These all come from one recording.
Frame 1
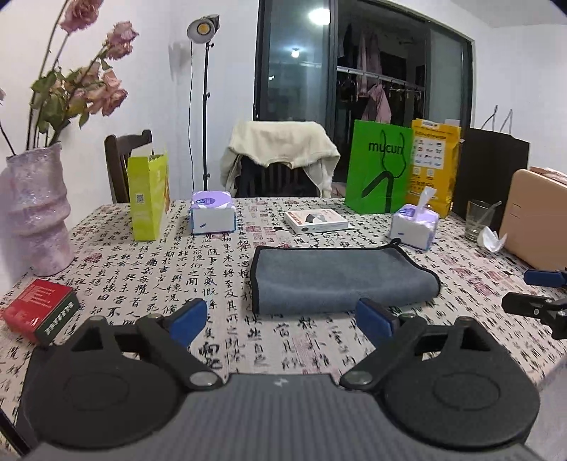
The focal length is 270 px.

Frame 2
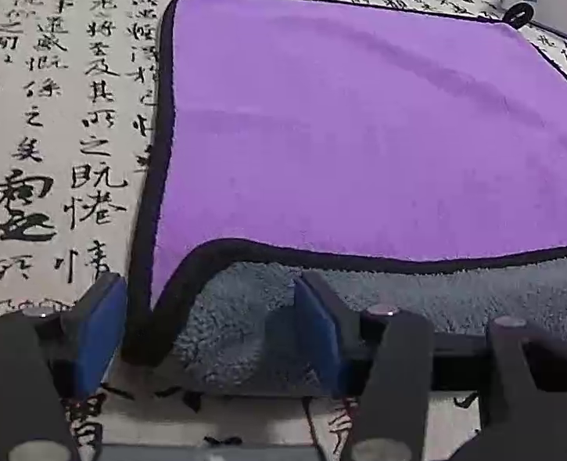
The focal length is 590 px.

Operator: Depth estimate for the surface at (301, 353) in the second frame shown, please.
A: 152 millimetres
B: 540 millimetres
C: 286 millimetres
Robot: A
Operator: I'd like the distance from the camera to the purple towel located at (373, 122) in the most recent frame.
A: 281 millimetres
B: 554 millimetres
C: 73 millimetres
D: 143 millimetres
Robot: A
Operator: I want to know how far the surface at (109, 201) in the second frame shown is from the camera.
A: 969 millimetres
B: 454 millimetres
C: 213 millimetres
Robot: C
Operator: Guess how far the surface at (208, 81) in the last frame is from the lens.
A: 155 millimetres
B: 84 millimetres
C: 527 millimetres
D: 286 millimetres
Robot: D
